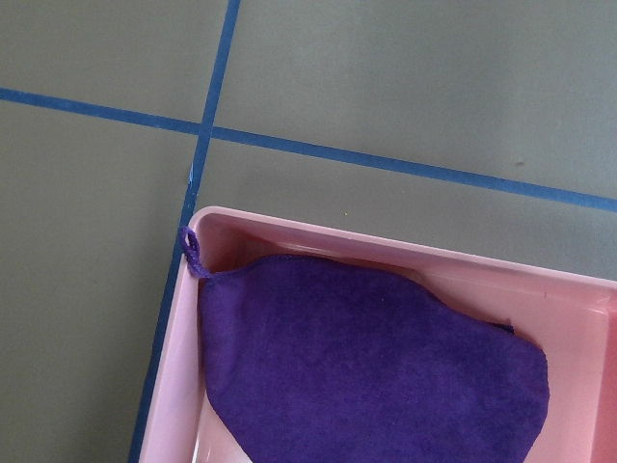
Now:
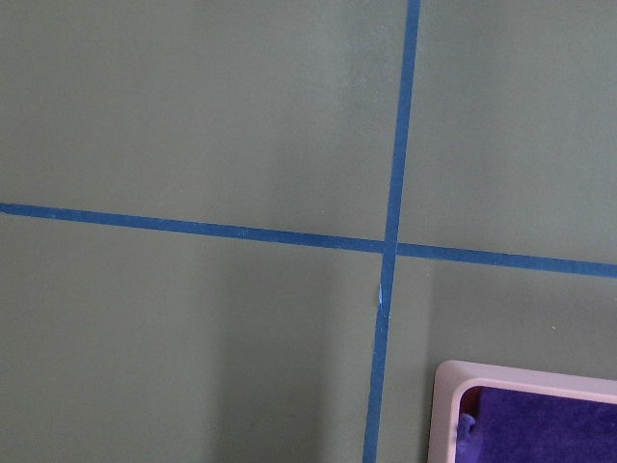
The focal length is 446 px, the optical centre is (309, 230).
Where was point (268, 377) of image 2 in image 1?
[77, 243]
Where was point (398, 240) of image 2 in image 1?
[214, 124]
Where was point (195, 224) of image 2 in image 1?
[23, 95]
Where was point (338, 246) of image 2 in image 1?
[158, 126]
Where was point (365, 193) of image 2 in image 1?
[188, 78]
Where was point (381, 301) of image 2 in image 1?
[191, 179]
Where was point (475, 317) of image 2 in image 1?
[276, 199]
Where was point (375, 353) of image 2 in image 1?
[181, 226]
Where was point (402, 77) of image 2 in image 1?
out of view
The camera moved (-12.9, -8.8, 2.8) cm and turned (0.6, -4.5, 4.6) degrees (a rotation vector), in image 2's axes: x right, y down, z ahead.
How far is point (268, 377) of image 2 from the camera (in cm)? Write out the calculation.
Same point in image 1: (77, 243)
Lens distortion: small
Corrected for the turn = (77, 243) rotated by (-0.6, 4.5, -4.6) degrees = (122, 264)
Shift in x = 122 - 268 = -146 px
Pixels from centre = 122 - 309 = -187 px
Depth = (focal length × move right - pixels from centre × move ahead) / shift = (446 × (-12.9) - (-187) × 2.8) / (-146) = (-5753.4 - (-523.6)) / (-146) = -5229.8 / (-146) = 35.8 cm
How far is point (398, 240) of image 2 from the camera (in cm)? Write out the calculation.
Same point in image 1: (214, 124)
Lens distortion: small
Corrected for the turn = (214, 124) rotated by (-0.6, 4.5, -4.6) degrees = (242, 137)
Shift in x = 242 - 398 = -156 px
Pixels from centre = 242 - 309 = -67 px
Depth = (focal length × move right - pixels from centre × move ahead) / shift = (446 × (-12.9) - (-67) × 2.8) / (-156) = (-5753.4 - (-187.6)) / (-156) = -5565.8 / (-156) = 35.7 cm
